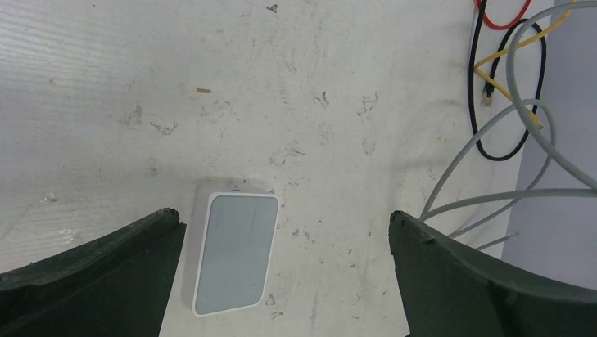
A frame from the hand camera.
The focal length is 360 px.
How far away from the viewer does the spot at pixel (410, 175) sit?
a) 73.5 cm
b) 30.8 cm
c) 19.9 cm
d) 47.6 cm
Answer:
d) 47.6 cm
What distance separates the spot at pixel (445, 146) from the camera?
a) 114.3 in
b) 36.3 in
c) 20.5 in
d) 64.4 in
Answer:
c) 20.5 in
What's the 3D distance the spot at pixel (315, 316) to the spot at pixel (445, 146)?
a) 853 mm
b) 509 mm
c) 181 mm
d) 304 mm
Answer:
d) 304 mm
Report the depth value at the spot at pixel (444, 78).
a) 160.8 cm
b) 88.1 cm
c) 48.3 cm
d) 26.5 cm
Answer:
c) 48.3 cm
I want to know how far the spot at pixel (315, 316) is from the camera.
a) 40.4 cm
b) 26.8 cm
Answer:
a) 40.4 cm
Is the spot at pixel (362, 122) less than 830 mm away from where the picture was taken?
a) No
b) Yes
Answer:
b) Yes
